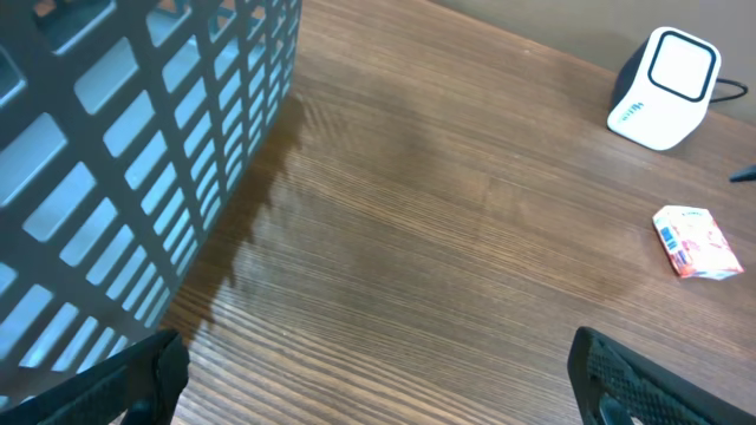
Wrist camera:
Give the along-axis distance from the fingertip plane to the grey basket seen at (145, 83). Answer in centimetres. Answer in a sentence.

The forward distance from the fingertips along the approach axis to the grey basket is 7.4cm.

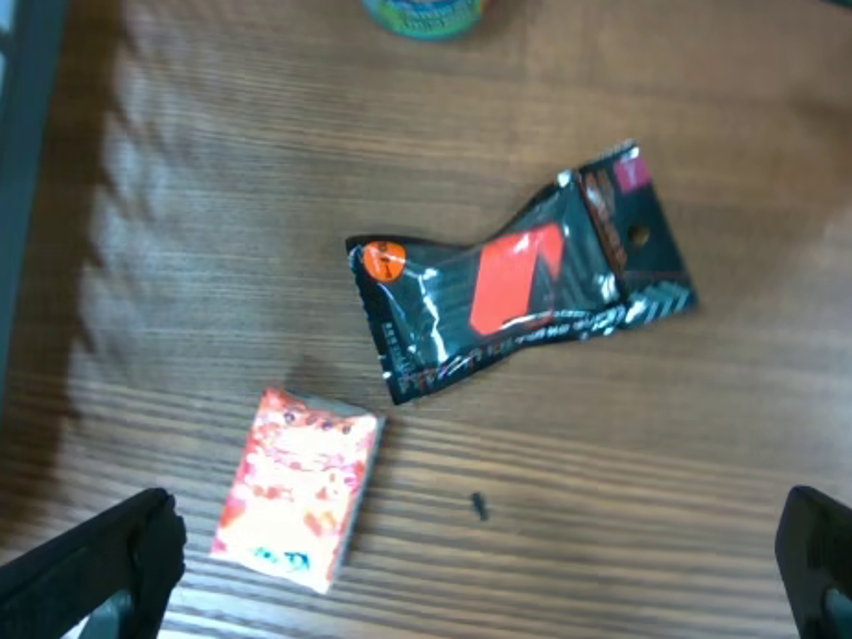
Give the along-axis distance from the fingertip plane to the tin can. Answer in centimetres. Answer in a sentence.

The forward distance from the fingertips along the approach axis to the tin can is 24.0cm.

